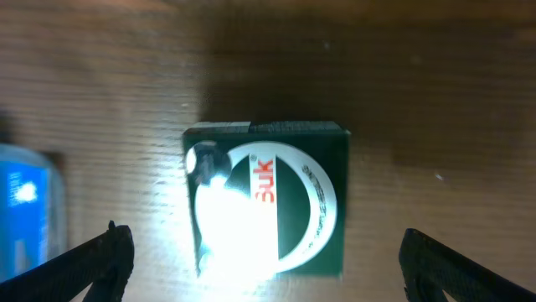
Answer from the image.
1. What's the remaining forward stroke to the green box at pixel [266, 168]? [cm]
1.4 cm
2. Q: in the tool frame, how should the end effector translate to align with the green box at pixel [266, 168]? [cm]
0.1 cm to the right and 2.5 cm up
